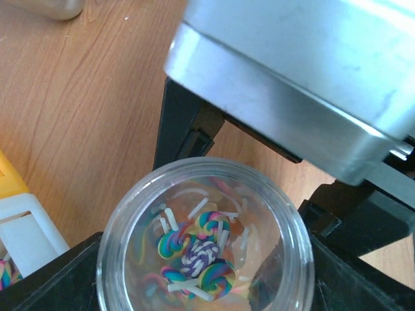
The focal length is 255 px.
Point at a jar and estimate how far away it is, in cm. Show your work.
Pixel: (206, 166)
Endpoints: (103, 234), (308, 234)
Apparent size = 308 − 103 = 205 px
Physical size ≈ 6.8 cm
Distance = focal length × physical size / apparent size = 255 × 6.8 / 205 = 8.5 cm
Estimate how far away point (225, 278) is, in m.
0.111
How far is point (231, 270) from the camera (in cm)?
11.1
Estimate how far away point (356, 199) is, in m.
0.094
